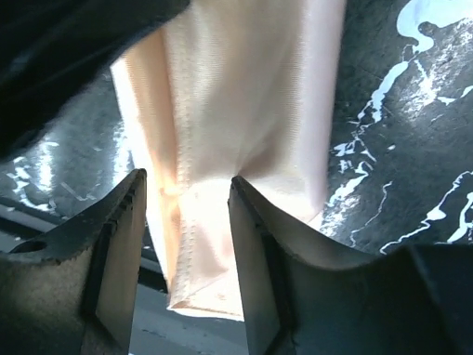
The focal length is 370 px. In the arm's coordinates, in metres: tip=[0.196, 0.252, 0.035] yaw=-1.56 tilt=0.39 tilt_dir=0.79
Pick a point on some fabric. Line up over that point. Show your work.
Fabric: pixel (226, 92)
Spot straight below the gripper: (186, 180)
Offset right in the picture: about 0.013 m
Offset up in the picture: about 0.039 m
Picture right, in the arm's axes = (cos(yaw), sin(yaw)) = (cos(-1.56), sin(-1.56)) = (0.011, -1.000)
Picture up, in the arm's axes = (-sin(yaw), cos(yaw)) = (1.000, 0.011)
Move = offset right * picture right + offset up * picture up = 0.013 * (0.011, -1.000) + 0.039 * (1.000, 0.011) = (0.039, -0.013) m
New position = tip + move = (0.196, 0.252) + (0.039, -0.013) = (0.235, 0.239) m
Distance to move = sqrt(0.039^2 + (-0.013)^2) = 0.041 m
Lined up to begin with (within 0.02 m)? 0.041 >= 0.02, so no
